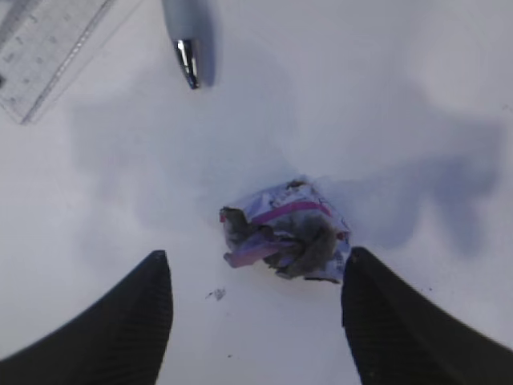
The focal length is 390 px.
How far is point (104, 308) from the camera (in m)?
0.084
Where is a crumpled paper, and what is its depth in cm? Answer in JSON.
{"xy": [284, 233], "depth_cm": 12.7}
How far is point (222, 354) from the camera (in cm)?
16.6
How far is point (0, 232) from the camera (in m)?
0.166
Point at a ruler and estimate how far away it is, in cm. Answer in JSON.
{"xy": [50, 50], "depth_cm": 14.4}
